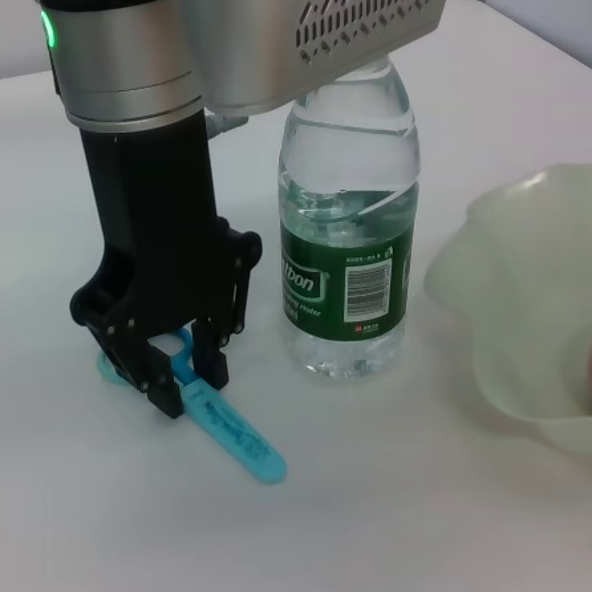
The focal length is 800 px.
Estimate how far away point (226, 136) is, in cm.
61.0
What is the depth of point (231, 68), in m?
0.242
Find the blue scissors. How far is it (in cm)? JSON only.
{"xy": [205, 405], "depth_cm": 37.7}
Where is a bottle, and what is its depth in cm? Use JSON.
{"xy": [349, 155], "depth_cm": 32.4}
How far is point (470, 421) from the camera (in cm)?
36.4
